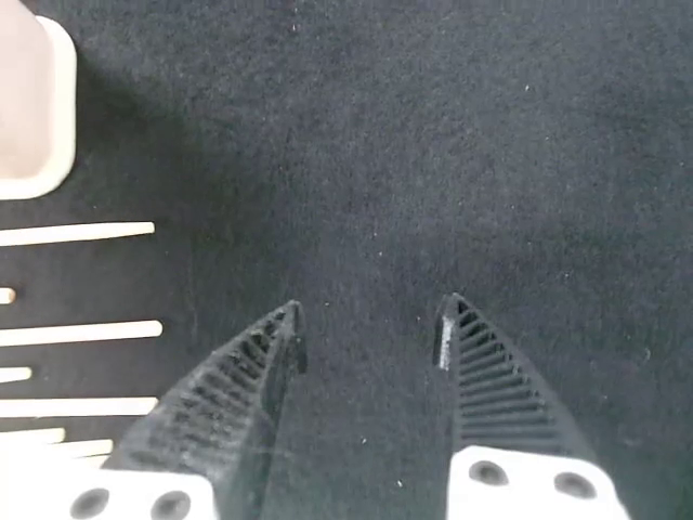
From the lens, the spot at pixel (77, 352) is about 17.8 cm away.
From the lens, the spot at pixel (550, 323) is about 17.6 cm away.
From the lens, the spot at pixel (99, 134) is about 18.8 cm away.
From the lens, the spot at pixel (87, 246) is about 18.3 cm away.
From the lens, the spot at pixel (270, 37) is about 19.1 cm away.
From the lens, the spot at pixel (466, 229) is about 18.0 cm away.
